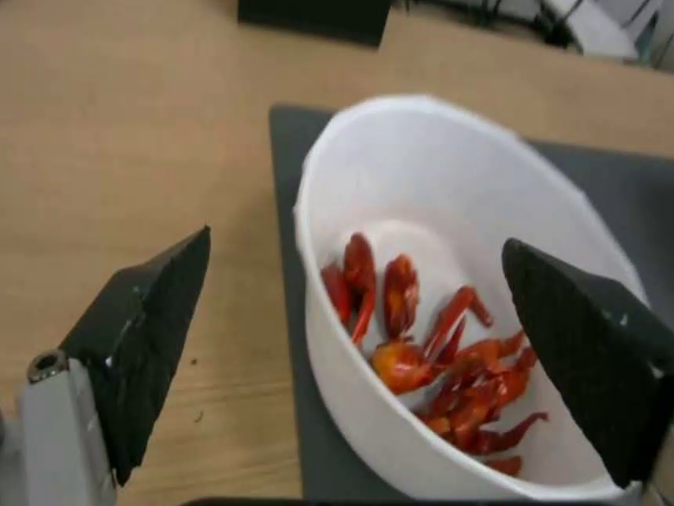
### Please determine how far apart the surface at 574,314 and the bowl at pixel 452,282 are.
approx. 24 centimetres

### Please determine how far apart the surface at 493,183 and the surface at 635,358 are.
approx. 25 centimetres

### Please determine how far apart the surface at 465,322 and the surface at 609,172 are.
approx. 37 centimetres

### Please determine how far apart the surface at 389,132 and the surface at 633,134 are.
approx. 54 centimetres

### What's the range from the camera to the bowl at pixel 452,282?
approx. 33 centimetres

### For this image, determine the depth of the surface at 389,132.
approx. 29 centimetres

